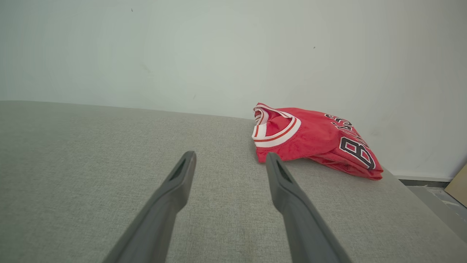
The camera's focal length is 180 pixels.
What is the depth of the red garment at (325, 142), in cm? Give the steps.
Actual size ≈ 18.9 cm
Endpoints: (253, 131), (370, 149)
Size in pixels = √((370 - 253)² + (149 - 131)²) = 118 px
Depth = focal length × actual size / size in pixels = 180 × 18.9 / 118 = 28.8 cm
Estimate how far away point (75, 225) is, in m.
0.190
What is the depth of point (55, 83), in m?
0.611
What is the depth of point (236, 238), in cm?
18.6
